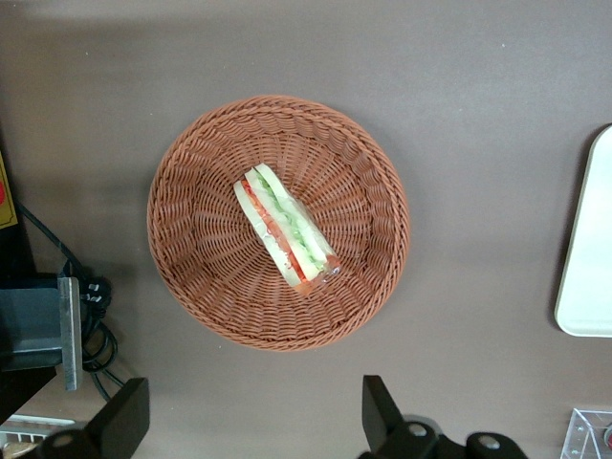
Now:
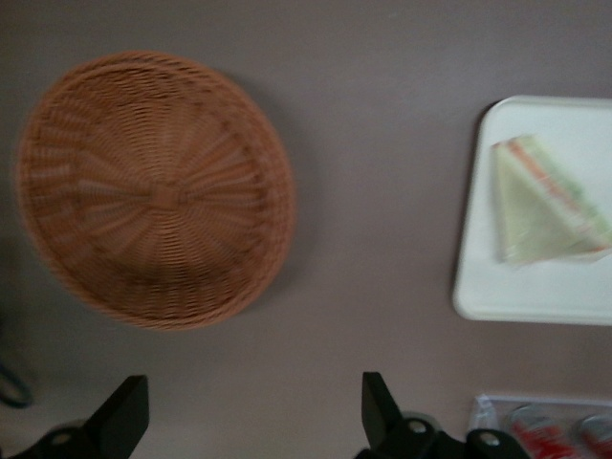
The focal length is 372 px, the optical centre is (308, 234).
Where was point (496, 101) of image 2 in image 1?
[609, 123]
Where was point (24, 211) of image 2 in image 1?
[154, 245]
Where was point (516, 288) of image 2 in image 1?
out of view
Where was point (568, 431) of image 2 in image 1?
out of view
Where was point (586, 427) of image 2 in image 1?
out of view
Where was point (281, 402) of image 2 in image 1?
hidden
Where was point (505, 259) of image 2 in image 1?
[610, 277]
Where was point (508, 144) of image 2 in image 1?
out of view
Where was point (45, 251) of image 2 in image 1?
[171, 280]
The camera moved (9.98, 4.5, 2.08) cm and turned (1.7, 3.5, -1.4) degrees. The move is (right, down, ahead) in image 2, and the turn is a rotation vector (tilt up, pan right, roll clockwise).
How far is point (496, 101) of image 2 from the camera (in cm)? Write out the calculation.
In image 1: (609, 123)
Lens distortion: small
With the camera's turn undone = (609, 123) rotated by (-1.7, -3.5, 1.4) degrees = (573, 146)
Disparity in x = 573 - 496 = 77 px
Pixels from centre = 573 - 308 = 265 px
Depth = (focal length * move right - pixels from centre * move ahead) / disparity = (372 * 9.98 - 265 * 2.08) / 77 = (3712.56 - 551.2) / 77 = 3161.36 / 77 = 41.1 cm
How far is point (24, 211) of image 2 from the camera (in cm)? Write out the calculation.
In image 1: (154, 245)
Lens distortion: small
With the camera's turn undone = (154, 245) rotated by (-1.7, -3.5, 1.4) degrees = (126, 252)
Disparity in x = 126 - 24 = 102 px
Pixels from centre = 126 - 308 = -182 px
Depth = (focal length * move right - pixels from centre * move ahead) / disparity = (372 * 9.98 - (-182) * 2.08) / 102 = (3712.56 - (-378.56)) / 102 = 4091.12 / 102 = 40.1 cm
